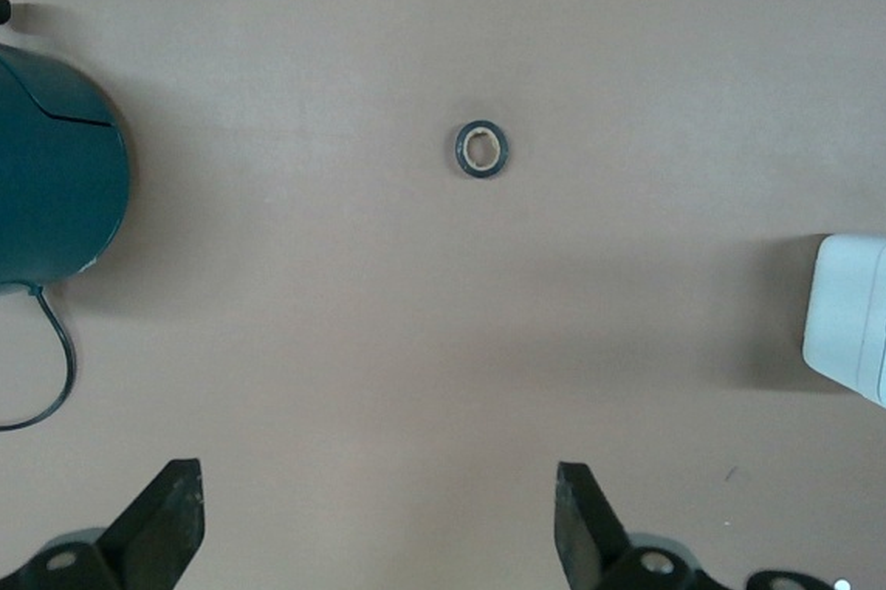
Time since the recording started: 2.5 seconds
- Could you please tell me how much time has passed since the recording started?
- It has been 2.5 seconds since the recording started.
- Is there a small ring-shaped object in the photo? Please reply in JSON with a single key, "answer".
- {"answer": "yes"}
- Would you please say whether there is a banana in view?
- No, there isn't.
- left shift needed to align gripper with the large dark teal round container at pixel x=2, y=181? Return a boolean.
- true
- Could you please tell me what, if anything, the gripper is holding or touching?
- Nothing; it's empty.
